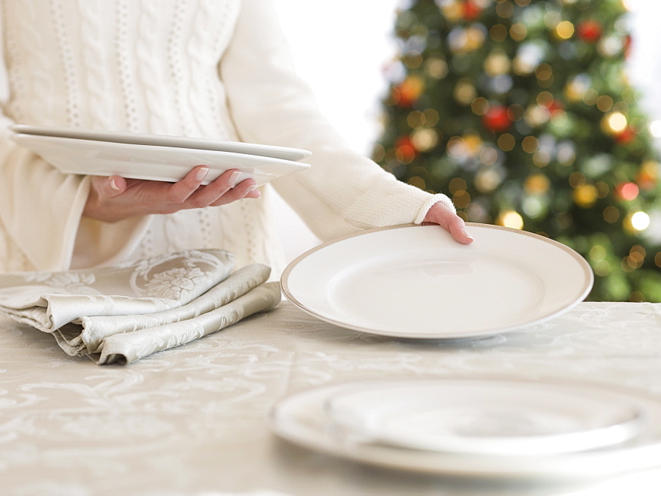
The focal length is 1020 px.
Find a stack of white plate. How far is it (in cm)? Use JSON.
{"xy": [493, 427], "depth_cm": 63.7}
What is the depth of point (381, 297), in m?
0.913
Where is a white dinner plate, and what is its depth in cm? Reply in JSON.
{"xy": [629, 455], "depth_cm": 59.2}
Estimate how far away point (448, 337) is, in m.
0.830
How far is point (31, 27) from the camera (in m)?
1.206
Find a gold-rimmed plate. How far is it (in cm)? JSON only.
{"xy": [436, 280], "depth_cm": 91.8}
